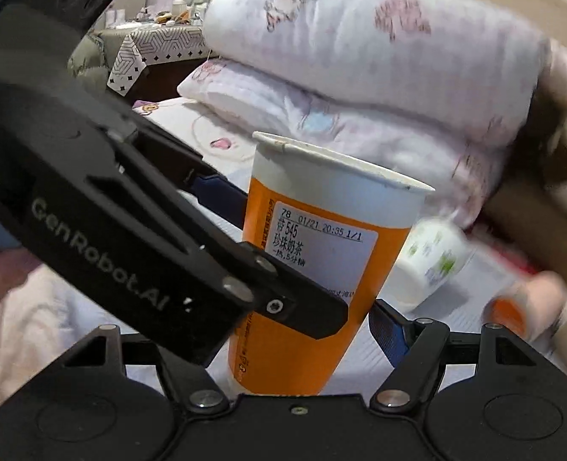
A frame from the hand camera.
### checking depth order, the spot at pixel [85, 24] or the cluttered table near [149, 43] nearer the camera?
the spot at pixel [85, 24]

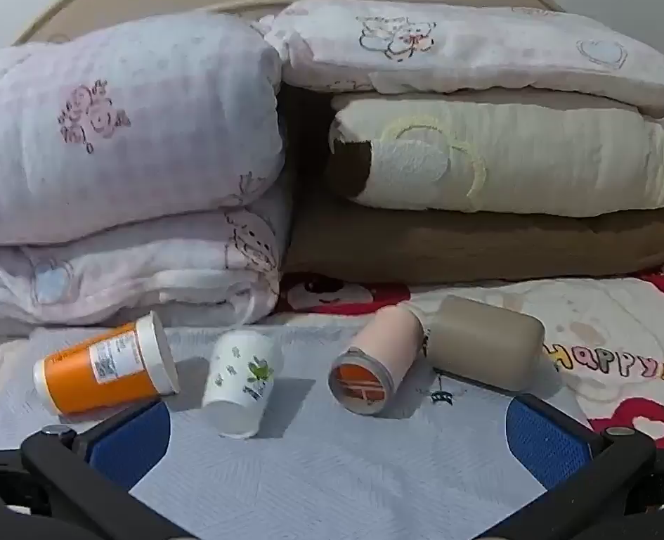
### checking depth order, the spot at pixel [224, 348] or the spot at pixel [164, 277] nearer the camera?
the spot at pixel [224, 348]

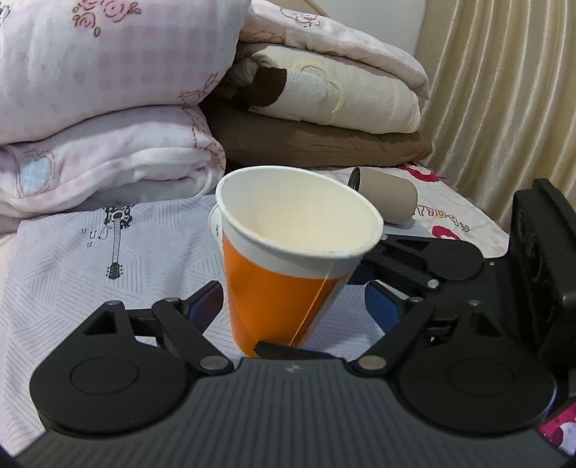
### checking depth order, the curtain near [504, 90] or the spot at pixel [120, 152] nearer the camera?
the spot at pixel [120, 152]

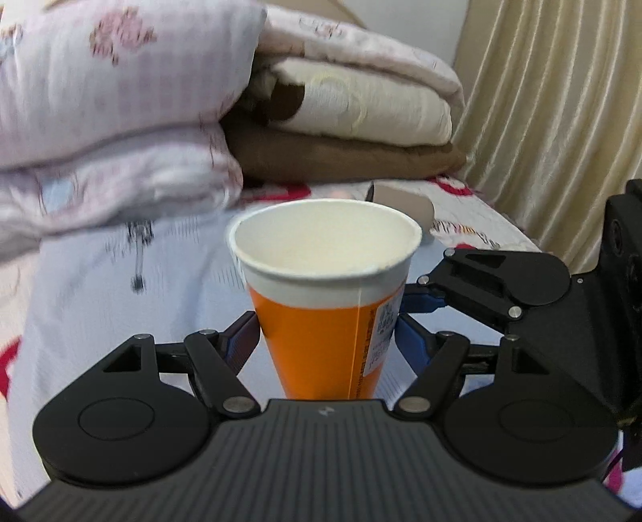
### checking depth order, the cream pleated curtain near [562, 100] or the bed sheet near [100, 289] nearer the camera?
the bed sheet

